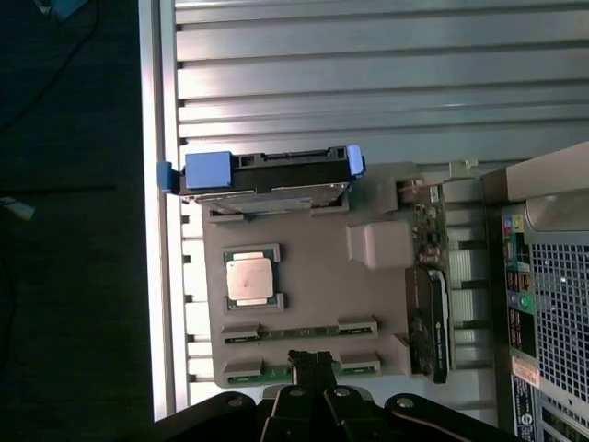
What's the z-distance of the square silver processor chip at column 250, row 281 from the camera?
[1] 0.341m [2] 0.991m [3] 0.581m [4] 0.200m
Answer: 1
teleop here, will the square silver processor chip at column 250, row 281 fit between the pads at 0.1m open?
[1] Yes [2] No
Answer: 1
